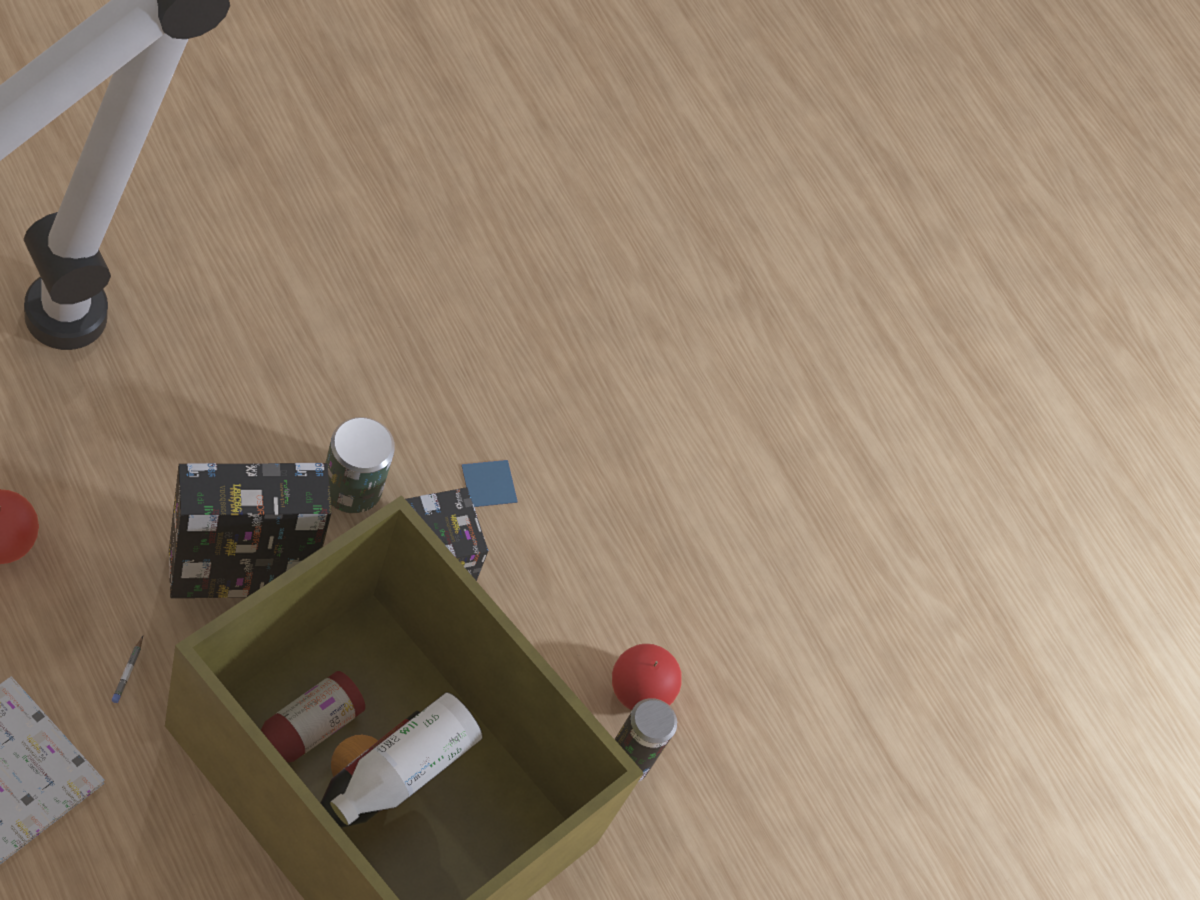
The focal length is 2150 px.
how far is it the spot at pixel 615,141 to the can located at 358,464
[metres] 0.70
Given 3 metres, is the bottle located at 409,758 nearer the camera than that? Yes
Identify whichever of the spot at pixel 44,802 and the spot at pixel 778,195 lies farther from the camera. spot at pixel 778,195
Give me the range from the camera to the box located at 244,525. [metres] 2.32
